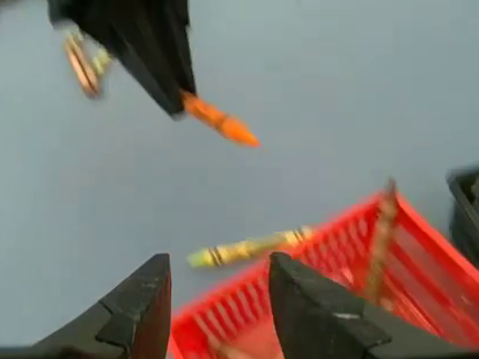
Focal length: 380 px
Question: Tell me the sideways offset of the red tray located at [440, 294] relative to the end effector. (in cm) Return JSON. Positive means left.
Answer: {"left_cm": -12.9}

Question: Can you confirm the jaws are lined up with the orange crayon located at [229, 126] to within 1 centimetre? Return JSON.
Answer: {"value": false}

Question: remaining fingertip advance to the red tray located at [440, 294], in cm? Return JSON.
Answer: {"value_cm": 8.2}

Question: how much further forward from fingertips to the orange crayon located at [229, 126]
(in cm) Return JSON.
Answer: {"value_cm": 7.0}

